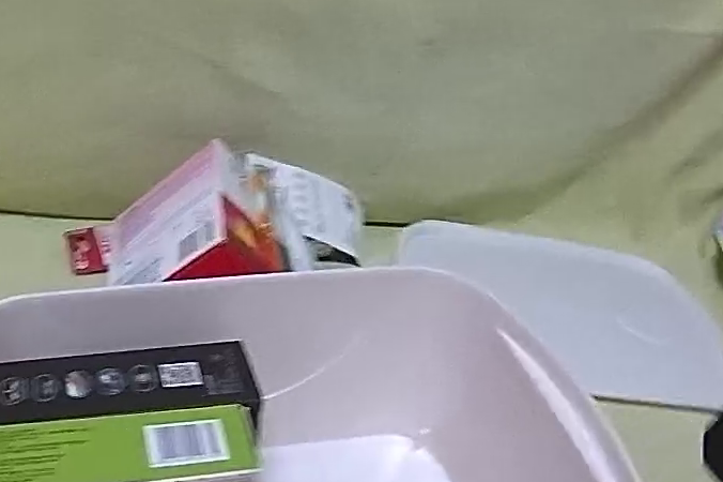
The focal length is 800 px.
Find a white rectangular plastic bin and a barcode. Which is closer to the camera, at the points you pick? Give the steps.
White rectangular plastic bin: at (420, 421), depth ≈ 46.1 cm
Barcode: at (195, 441), depth ≈ 32.5 cm
Comparison: 32.5 < 46.1
Closer: barcode
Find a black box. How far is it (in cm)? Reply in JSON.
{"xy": [195, 373], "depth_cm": 35.9}
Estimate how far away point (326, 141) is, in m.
0.65
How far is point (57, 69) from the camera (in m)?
0.58
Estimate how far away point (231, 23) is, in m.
0.58
